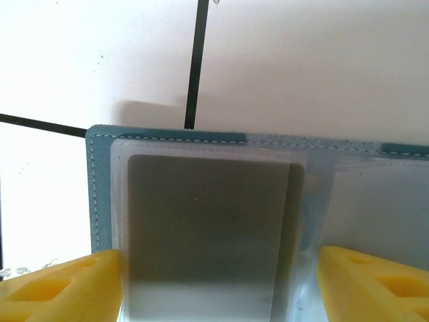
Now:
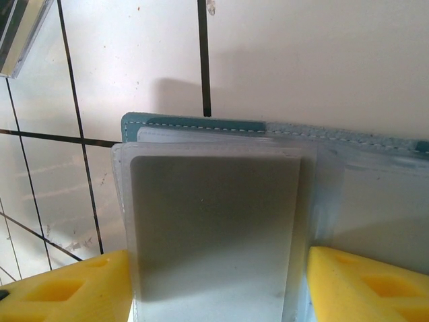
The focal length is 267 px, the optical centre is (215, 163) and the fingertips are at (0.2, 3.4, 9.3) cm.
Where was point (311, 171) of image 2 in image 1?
[300, 173]
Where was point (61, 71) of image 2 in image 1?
out of view
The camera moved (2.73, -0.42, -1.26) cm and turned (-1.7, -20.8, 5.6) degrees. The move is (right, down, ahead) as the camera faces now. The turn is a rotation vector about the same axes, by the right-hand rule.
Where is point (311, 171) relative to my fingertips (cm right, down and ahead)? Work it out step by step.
Match in image 1: (300, 173)
Lens distortion: small
Without the rotation = (300, 173) rotated by (1.7, 20.8, -5.6) degrees = (427, 151)
Disparity in x = 427 - 311 = 116 px
Pixels from centre = 427 - 215 = 212 px
Depth = (focal length · move right - pixels from centre · move ahead) / disparity = (267 · 2.73 - 212 · (-1.26)) / 116 = (728.91 - (-267.12)) / 116 = 996.03 / 116 = 8.6 cm
Right of the camera = (x - centre x) · depth / focal length = (311 - 215) · 8.6 / 267 = 3.1 cm
Down from the camera = (y - centre y) · depth / focal length = (171 - 163) · 8.6 / 267 = 0.3 cm
Offset = (right, down, depth) - fingertips = (3.1, 0.3, 8.6) - (0.2, 3.4, 9.3) = (2.9, -3.1, -0.7) cm
Between the fingers? no
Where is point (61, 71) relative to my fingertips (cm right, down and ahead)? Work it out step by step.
Match in image 1: out of view, so can't triangulate
Estimated depth ≈ 16.3 cm
Right of the camera = (x - centre x) · depth / focal length = (61 - 215) · 16.3 / 267 = -9.4 cm
Down from the camera = (y - centre y) · depth / focal length = (71 - 163) · 16.3 / 267 = -5.6 cm
Offset = (right, down, depth) - fingertips = (-9.4, -5.6, 16.3) - (0.2, 3.4, 9.3) = (-9.6, -9.0, 7.0) cm
Between the fingers? no
